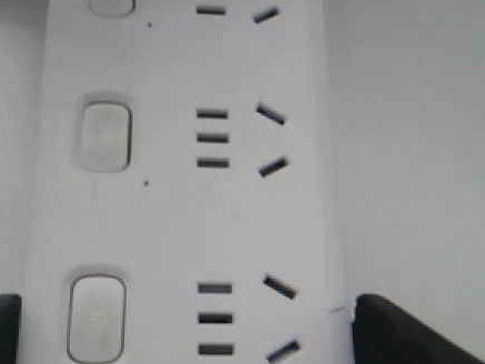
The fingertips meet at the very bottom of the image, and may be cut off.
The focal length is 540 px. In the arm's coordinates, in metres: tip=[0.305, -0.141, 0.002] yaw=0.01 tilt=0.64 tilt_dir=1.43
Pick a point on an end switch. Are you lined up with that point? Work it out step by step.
End switch: at (97, 317)
Spot straight below the gripper: (193, 356)
Offset right in the picture ≈ -0.021 m
Offset up in the picture ≈ 0.008 m
Picture right, in the arm's axes = (cos(yaw), sin(yaw)) = (cos(0.01), sin(0.01)) = (1.000, 0.010)
Picture up, in the arm's axes = (-sin(yaw), cos(yaw)) = (-0.010, 1.000)
Move = offset right * picture right + offset up * picture up = -0.021 * (1.000, 0.010) + 0.008 * (-0.010, 1.000) = (-0.021, 0.008) m
Target = tip + move = (0.305, -0.141) + (-0.021, 0.008) = (0.284, -0.133) m
Distance to move = sqrt((-0.021)^2 + 0.008^2) = 0.022 m
Lined up (within 0.02 m)? 0.022 >= 0.02, so no
